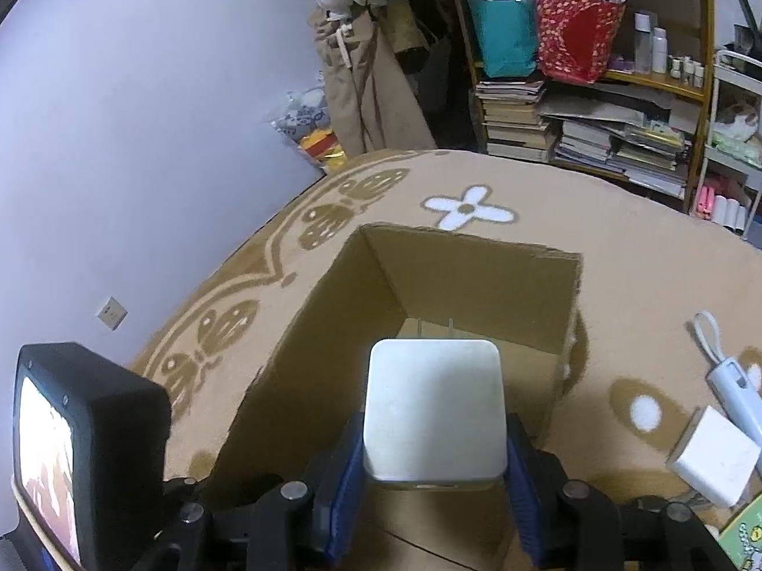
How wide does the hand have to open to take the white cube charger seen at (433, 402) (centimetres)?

4 cm

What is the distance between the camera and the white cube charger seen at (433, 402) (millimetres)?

110 mm

